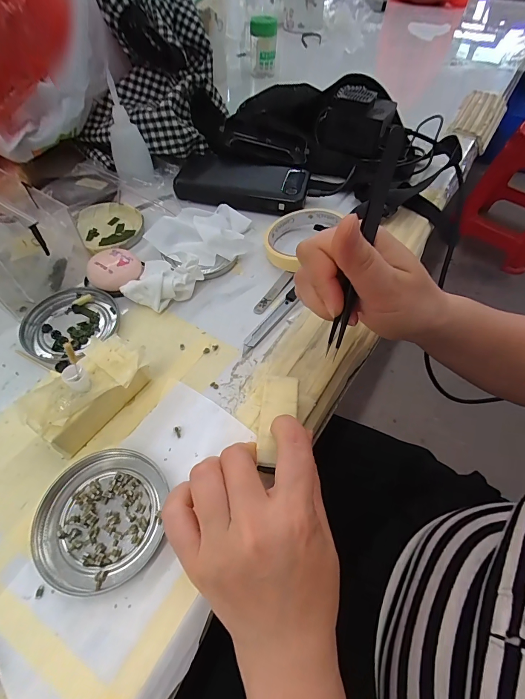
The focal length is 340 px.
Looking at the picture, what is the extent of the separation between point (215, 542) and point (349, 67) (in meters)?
1.294

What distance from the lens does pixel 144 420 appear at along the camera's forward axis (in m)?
0.254

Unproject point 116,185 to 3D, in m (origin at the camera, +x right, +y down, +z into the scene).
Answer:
(-0.178, -0.201, 0.416)

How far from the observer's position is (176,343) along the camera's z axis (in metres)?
0.294

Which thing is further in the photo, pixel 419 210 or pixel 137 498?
pixel 419 210

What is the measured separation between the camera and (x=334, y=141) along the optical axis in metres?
0.461

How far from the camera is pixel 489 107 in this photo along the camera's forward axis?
0.602 m

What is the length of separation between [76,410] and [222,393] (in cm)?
10.2

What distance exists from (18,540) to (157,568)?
89 millimetres

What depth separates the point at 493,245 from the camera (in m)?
1.508

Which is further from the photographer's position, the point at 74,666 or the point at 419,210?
the point at 419,210

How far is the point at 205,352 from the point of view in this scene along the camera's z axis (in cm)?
29.0

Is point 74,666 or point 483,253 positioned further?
point 483,253

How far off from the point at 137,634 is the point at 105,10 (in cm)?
57.1

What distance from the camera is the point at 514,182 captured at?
5.431ft

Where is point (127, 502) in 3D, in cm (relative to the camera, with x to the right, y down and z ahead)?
(-8.7, 9.8, 21.9)

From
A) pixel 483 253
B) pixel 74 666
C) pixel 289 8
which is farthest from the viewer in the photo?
pixel 483 253

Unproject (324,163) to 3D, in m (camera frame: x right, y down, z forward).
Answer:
(0.083, -0.246, 0.450)

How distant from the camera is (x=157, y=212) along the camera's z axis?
0.395 meters

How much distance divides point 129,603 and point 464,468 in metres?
1.102

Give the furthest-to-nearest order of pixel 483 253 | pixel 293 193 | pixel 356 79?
pixel 483 253 > pixel 356 79 > pixel 293 193

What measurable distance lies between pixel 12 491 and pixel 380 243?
0.935 ft

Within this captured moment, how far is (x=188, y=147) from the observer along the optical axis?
0.420 meters
